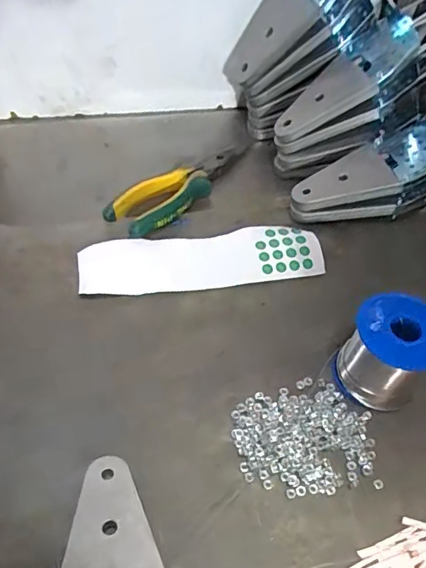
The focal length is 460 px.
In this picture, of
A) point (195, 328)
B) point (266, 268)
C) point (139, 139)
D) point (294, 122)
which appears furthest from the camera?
point (139, 139)

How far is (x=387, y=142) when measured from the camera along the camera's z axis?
1.675 feet

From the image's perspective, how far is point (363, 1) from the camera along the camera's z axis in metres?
0.504

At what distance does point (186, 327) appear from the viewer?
1.260 ft

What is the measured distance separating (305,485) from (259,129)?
1.316 ft

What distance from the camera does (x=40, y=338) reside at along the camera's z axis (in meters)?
0.373

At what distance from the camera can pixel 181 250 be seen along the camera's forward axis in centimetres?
44.2

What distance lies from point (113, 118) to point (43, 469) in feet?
1.392

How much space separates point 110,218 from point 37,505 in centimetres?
26.7

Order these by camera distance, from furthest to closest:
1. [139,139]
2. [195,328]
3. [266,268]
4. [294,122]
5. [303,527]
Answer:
[139,139] > [294,122] > [266,268] > [195,328] > [303,527]

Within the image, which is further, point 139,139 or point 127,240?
point 139,139

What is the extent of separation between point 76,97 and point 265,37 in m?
0.209

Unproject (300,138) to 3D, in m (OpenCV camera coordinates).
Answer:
(0.086, -0.136, 0.502)

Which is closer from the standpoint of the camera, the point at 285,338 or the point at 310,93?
the point at 285,338

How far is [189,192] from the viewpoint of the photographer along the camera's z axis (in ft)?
1.585

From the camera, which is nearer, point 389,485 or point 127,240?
point 389,485

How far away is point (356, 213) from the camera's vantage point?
1.564ft

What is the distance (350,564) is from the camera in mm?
266

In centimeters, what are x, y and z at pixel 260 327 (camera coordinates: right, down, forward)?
(4.0, 4.0, 39.0)

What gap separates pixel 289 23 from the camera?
1.627ft

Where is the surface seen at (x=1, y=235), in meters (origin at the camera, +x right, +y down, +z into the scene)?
(-0.194, -0.039, 0.437)

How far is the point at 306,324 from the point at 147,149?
28.3 centimetres

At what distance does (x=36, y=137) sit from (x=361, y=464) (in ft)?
1.584
